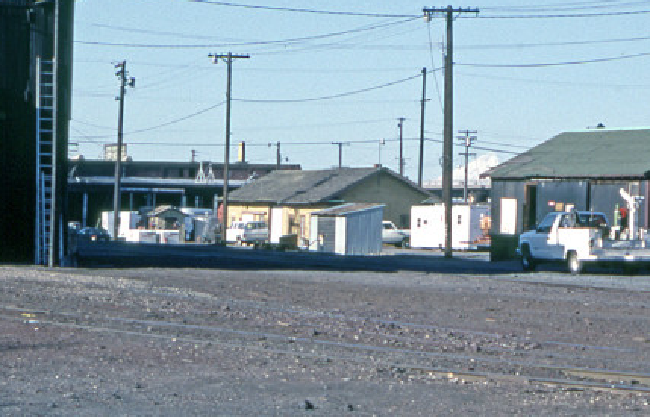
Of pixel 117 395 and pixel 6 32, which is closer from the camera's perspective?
pixel 117 395

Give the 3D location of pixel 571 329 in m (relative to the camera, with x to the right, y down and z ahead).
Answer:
(3.73, 1.82, 22.81)

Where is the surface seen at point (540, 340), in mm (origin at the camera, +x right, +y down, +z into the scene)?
(2885, 1765, 20253)

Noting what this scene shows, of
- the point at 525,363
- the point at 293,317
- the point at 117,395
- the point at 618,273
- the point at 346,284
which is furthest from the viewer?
the point at 618,273

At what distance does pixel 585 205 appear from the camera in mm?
60118

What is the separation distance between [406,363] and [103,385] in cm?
405

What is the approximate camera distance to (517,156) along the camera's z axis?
223 feet

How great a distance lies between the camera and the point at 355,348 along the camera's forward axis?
18.4 m

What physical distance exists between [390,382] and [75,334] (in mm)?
6168

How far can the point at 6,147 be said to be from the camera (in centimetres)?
4145

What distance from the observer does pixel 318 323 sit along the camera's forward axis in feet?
74.4

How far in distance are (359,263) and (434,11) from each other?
1644cm

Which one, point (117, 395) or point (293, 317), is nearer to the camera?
point (117, 395)

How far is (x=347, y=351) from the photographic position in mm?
18069

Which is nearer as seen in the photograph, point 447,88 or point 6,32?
point 6,32

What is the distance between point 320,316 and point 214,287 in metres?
9.09

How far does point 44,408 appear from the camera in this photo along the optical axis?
12.2 metres

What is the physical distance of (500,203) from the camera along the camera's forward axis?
66804mm

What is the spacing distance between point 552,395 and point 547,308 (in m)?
14.9

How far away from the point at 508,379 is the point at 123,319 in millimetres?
8966

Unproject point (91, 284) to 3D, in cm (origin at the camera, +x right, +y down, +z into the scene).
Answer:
(-513, 167, 3250)

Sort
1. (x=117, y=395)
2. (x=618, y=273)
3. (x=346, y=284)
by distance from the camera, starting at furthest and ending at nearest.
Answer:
1. (x=618, y=273)
2. (x=346, y=284)
3. (x=117, y=395)

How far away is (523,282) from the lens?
40.7 metres
